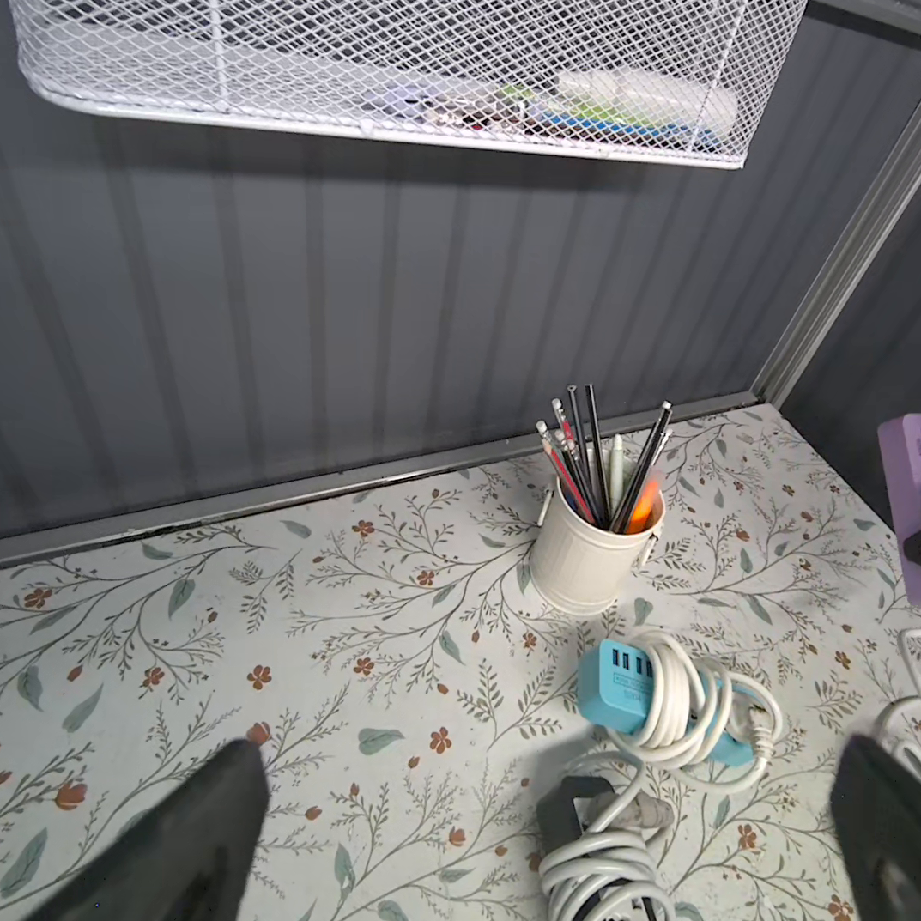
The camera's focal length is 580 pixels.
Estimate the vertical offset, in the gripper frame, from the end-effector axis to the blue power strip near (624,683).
The up/down move of the end effector in its own frame that lines it up with the blue power strip near (624,683) is 25.7 cm down.
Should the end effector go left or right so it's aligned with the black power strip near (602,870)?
Right for the black power strip near (602,870).
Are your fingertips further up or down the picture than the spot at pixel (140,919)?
The fingertips are further up in the picture.
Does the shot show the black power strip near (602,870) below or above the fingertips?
In the shot, the black power strip near (602,870) is below the fingertips.
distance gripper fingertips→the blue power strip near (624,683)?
35.9 cm from the fingertips.
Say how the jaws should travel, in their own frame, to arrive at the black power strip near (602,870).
It's 3.3 cm to the right, 27.8 cm down and 13.4 cm forward.
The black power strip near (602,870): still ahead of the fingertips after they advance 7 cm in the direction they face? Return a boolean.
True
